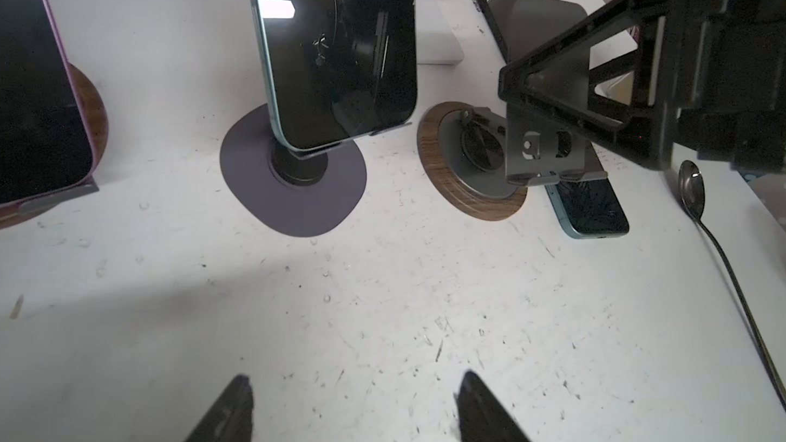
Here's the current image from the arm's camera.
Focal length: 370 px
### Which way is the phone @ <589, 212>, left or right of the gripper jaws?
right

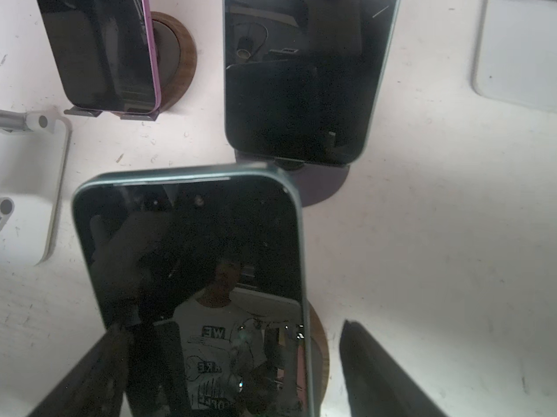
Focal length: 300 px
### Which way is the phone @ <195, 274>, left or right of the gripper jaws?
left

